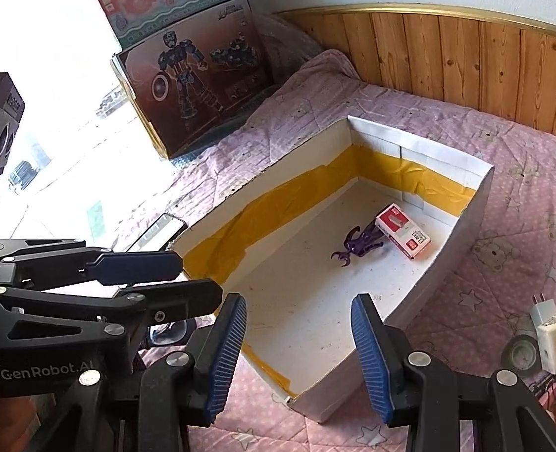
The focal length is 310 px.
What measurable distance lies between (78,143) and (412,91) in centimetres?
408.2

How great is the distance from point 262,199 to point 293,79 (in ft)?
1.744

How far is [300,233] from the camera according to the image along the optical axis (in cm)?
44.4

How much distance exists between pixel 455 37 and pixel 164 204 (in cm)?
71.3

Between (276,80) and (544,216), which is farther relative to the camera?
(276,80)

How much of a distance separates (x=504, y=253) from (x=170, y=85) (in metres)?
0.799

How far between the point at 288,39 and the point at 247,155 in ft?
1.420

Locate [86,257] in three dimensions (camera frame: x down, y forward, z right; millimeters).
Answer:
(18, 147, -108)

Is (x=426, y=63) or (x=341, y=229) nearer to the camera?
(x=341, y=229)

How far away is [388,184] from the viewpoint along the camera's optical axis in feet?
1.393

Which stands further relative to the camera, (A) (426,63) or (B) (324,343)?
(A) (426,63)

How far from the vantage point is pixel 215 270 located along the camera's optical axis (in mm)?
383

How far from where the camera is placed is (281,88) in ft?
2.522

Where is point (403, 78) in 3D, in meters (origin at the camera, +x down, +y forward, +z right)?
(-0.365, 0.646, 0.305)

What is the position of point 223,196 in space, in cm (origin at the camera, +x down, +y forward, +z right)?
(-5.5, 57.3, -10.4)

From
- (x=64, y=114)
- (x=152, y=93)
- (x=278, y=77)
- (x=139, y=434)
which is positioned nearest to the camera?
(x=139, y=434)

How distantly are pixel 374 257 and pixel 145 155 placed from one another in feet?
2.536

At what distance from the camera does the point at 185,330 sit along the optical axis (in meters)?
0.369

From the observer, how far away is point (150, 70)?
2.101ft

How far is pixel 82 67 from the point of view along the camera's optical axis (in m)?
2.765

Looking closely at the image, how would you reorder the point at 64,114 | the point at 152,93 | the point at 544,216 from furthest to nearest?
the point at 64,114 > the point at 152,93 > the point at 544,216

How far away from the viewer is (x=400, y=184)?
0.403 meters

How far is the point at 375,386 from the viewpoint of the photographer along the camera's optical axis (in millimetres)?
76
